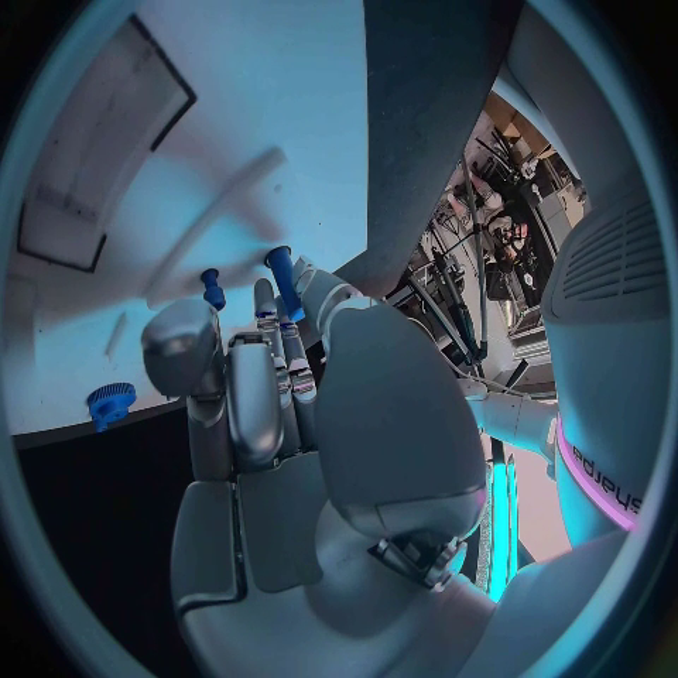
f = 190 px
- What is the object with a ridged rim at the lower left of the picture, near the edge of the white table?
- A blue plastic knob-like piece
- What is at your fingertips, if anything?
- A blue cylindrical peg
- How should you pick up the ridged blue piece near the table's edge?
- Gently, without knocking it off
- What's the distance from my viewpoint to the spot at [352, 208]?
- 14.6 cm
